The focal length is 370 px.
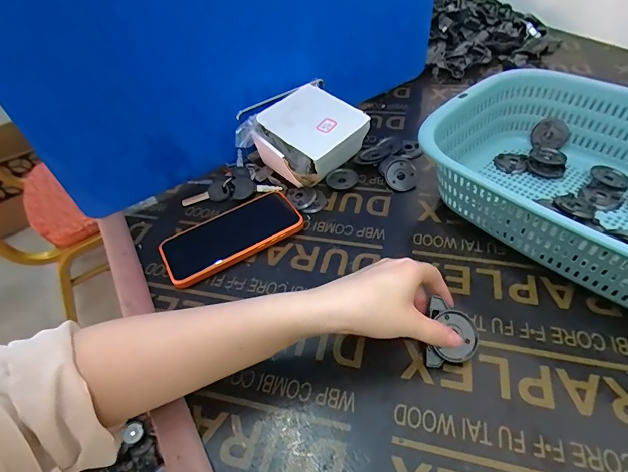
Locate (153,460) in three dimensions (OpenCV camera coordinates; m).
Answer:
(-0.324, 0.454, 0.758)

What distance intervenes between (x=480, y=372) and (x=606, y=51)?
71.2 cm

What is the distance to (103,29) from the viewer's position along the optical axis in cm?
21.7

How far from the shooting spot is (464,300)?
37.2cm

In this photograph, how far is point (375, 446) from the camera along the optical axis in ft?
0.964

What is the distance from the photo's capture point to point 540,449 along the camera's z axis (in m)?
0.282

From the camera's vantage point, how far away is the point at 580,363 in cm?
32.1

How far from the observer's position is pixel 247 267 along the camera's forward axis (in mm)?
431

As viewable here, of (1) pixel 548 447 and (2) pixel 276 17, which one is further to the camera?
(2) pixel 276 17

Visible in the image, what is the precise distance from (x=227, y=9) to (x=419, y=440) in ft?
1.358

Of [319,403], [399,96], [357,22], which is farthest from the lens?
[399,96]

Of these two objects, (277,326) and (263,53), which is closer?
(277,326)

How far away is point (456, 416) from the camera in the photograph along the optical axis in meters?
0.303

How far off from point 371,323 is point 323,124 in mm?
304

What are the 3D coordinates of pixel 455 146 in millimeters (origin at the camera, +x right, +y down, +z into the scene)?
(178, -112, 470)

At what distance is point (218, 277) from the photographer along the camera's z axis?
0.421 metres

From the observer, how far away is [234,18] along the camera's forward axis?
376 mm

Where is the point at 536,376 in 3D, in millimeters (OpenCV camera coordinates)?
(189, 120, 318)

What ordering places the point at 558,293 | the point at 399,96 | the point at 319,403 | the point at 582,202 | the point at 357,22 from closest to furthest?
1. the point at 319,403
2. the point at 558,293
3. the point at 582,202
4. the point at 357,22
5. the point at 399,96

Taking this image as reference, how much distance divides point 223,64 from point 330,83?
0.224 meters

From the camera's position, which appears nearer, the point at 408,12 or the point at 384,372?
the point at 384,372

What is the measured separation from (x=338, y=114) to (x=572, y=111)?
0.295 meters

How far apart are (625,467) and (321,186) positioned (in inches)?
15.69
